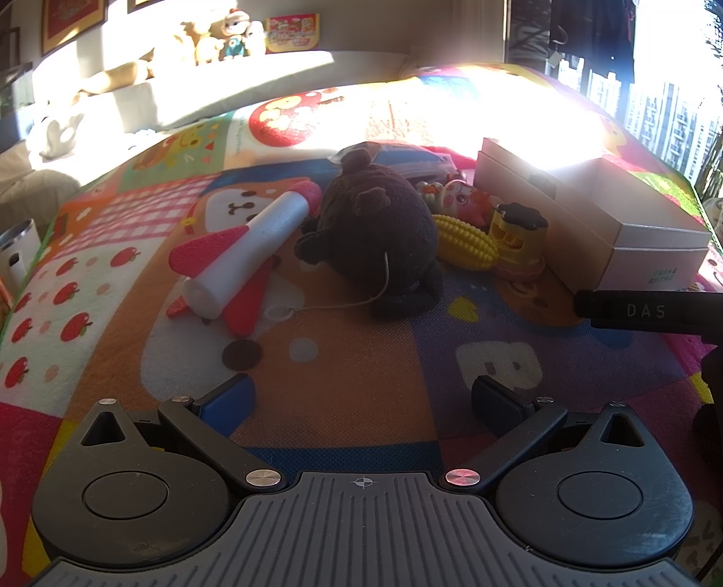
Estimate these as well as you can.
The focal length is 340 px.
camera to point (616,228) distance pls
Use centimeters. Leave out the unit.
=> 16.5
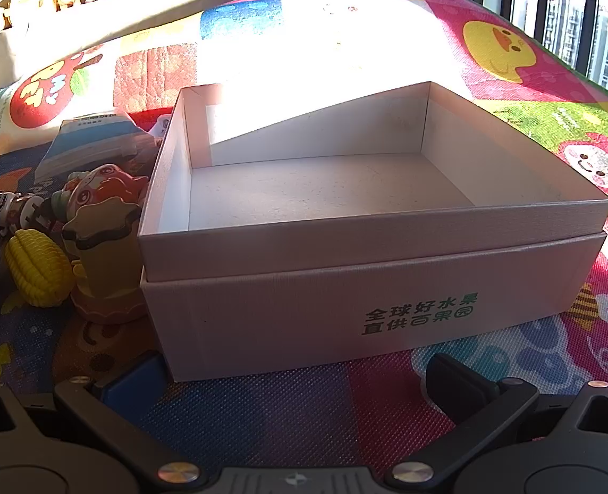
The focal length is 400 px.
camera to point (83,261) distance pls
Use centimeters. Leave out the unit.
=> 15.4
